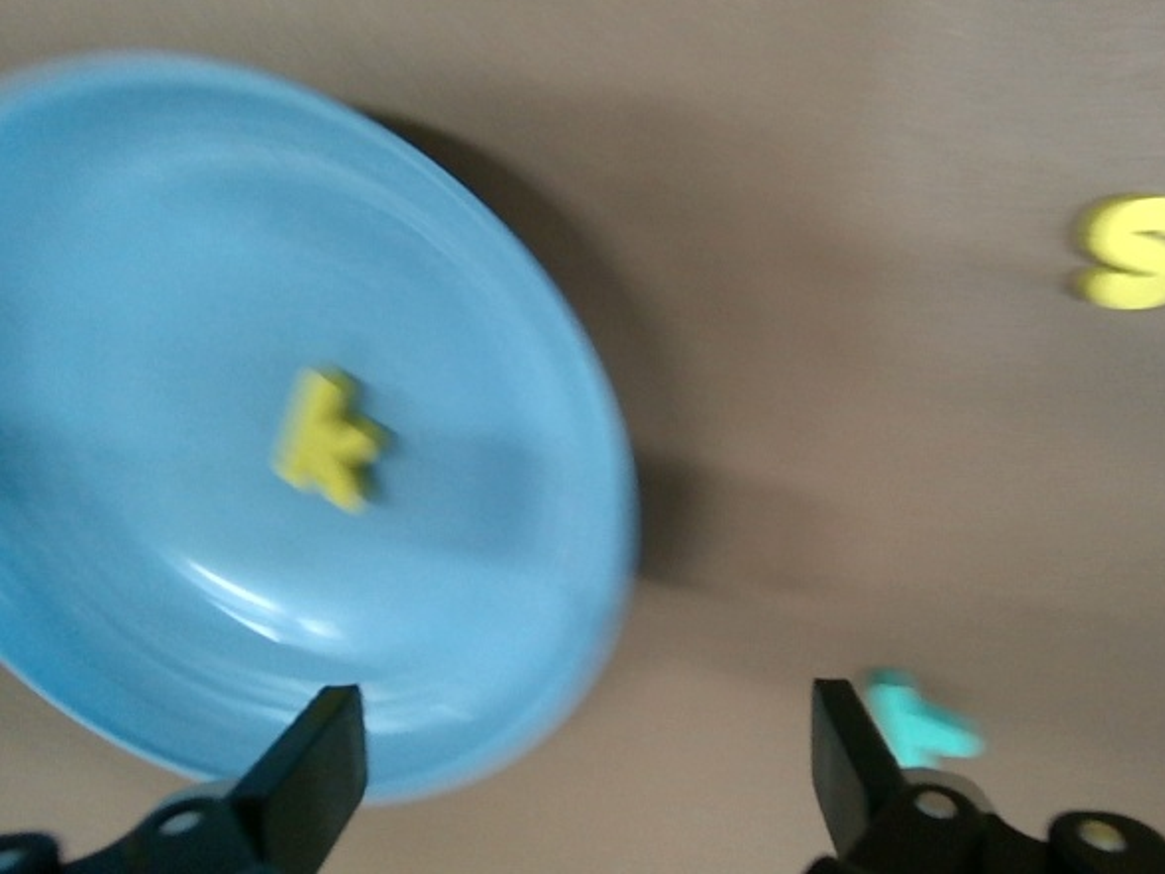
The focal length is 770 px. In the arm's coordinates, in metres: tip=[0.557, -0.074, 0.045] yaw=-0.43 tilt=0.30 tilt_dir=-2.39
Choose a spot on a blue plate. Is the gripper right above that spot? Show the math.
Blue plate: at (218, 234)
Where the gripper would land: (611, 615)
Gap right in the picture ≈ -0.098 m
Gap up in the picture ≈ 0.091 m
Picture right, in the arm's axes = (cos(yaw), sin(yaw)) = (cos(-0.43), sin(-0.43)) = (0.909, -0.417)
Picture up, in the arm's axes = (-sin(yaw), cos(yaw)) = (0.417, 0.909)
Move = gap right * picture right + gap up * picture up = -0.098 * (0.909, -0.417) + 0.091 * (0.417, 0.909) = (-0.051, 0.124) m
Goal = tip + move = (0.557, -0.074) + (-0.051, 0.124) = (0.506, 0.050) m
Length of the move = sqrt((-0.051)^2 + 0.124^2) = 0.134 m
Lined up (within 0.02 m)? 0.134 >= 0.02, so no
